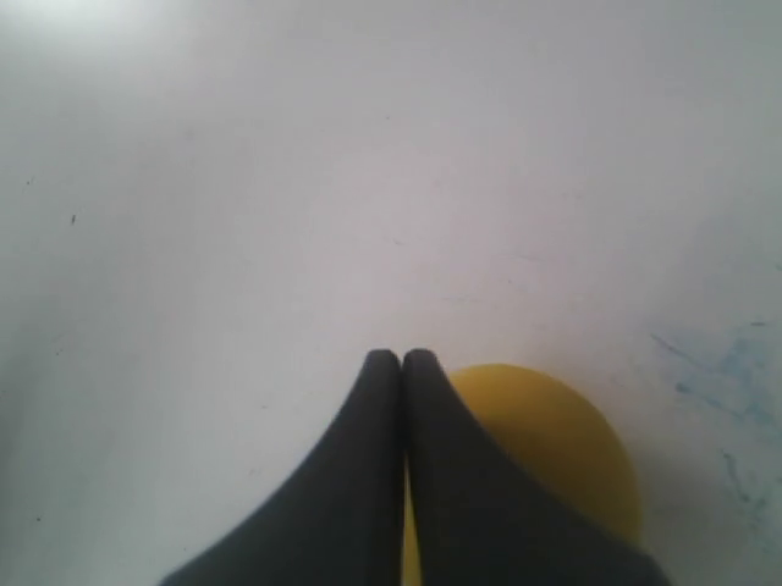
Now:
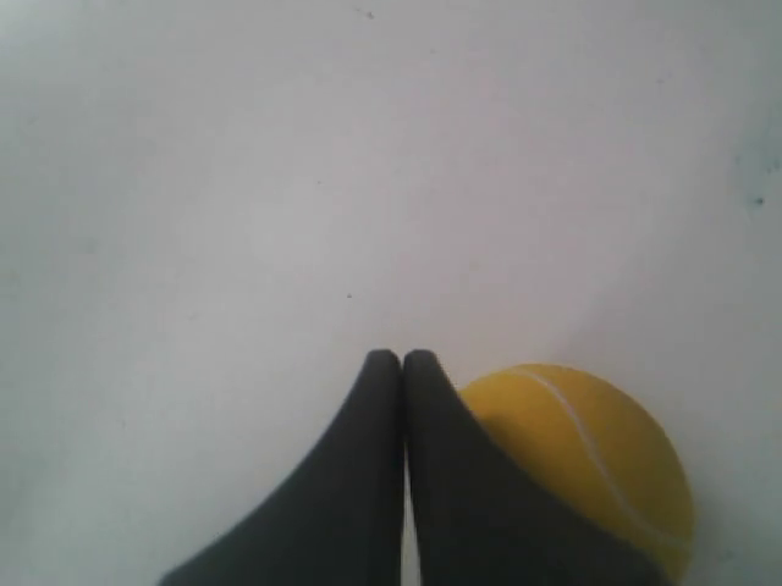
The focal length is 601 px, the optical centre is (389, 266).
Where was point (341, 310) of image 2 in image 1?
[379, 100]
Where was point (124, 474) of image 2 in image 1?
[229, 278]
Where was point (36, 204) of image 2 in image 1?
[133, 85]
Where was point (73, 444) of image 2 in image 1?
[190, 264]
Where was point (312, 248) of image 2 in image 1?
[347, 52]
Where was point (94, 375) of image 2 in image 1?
[196, 207]
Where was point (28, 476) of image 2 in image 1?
[163, 295]
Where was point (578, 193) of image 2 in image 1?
out of view
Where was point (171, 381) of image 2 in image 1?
[252, 197]
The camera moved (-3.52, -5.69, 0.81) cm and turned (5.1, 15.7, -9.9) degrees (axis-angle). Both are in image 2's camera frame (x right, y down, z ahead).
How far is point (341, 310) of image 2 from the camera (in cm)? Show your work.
Match in image 1: (379, 100)
Lens distortion: small
With the camera's turn undone = (379, 100) rotated by (-5.1, -15.7, 9.9) degrees = (237, 138)
Disparity in y = 138 - 310 = -172 px
Pixels from centre = 138 - 266 = -128 px
Depth = (focal length * move down - pixels from centre * move ahead) / disparity = (601 * (-5.69) - (-128) * 0.81) / (-172) = (-3419.69 - (-103.68)) / (-172) = -3316.01 / (-172) = 19.3 cm
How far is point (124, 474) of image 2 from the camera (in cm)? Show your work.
Match in image 1: (229, 278)
Lens distortion: small
With the camera's turn undone = (229, 278) rotated by (-5.1, -15.7, 9.9) degrees = (29, 290)
Disparity in y = 290 - 474 = -184 px
Pixels from centre = 290 - 266 = 24 px
Depth = (focal length * move down - pixels from centre * move ahead) / disparity = (601 * (-5.69) - 24 * 0.81) / (-184) = (-3419.69 - 19.44) / (-184) = -3439.13 / (-184) = 18.7 cm
